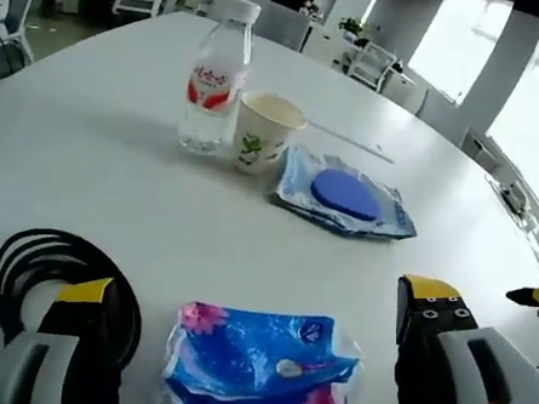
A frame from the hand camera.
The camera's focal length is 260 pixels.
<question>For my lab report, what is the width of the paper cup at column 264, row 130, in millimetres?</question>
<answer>60mm</answer>
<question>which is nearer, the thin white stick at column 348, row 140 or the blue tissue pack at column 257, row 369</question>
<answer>the blue tissue pack</answer>
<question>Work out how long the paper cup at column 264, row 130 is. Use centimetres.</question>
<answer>9.0cm</answer>
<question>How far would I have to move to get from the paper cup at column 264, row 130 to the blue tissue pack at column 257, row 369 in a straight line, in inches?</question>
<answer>8.3in</answer>
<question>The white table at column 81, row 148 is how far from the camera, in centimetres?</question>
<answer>23.1cm</answer>
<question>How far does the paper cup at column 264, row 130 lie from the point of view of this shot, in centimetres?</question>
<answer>25.4cm</answer>
